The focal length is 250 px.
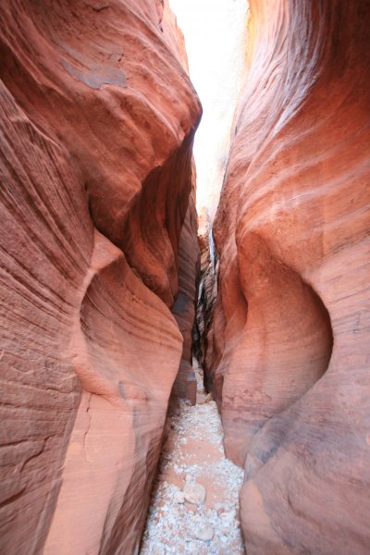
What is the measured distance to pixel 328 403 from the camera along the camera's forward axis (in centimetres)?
202

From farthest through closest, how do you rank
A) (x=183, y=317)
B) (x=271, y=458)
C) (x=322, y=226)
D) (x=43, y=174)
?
1. (x=183, y=317)
2. (x=322, y=226)
3. (x=271, y=458)
4. (x=43, y=174)

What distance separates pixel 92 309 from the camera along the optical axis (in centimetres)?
238

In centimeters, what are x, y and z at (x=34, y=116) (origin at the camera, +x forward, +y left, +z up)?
(231, 141, 152)

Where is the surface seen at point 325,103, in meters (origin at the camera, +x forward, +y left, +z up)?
(3.12, -1.78, 2.21)

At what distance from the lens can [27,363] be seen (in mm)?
1479

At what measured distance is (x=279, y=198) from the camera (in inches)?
131

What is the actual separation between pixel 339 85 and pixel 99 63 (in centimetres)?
286

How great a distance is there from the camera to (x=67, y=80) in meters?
2.47

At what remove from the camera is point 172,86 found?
3.49m

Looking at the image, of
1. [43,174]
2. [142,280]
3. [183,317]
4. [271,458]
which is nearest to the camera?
[43,174]

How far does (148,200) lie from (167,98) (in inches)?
54.2

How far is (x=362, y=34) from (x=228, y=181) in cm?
321

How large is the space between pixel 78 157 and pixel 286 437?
11.5 ft

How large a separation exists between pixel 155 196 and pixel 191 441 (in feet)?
12.6

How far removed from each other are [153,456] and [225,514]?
33.3 inches

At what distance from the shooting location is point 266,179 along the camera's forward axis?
3.61 meters

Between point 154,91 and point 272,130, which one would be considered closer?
point 154,91

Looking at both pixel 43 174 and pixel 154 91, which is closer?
pixel 43 174

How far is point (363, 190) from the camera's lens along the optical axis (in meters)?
2.57

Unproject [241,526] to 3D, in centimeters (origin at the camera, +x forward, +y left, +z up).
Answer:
(204, -47, -207)

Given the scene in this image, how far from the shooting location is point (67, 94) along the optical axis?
2.46 m

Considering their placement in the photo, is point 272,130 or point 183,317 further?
point 183,317
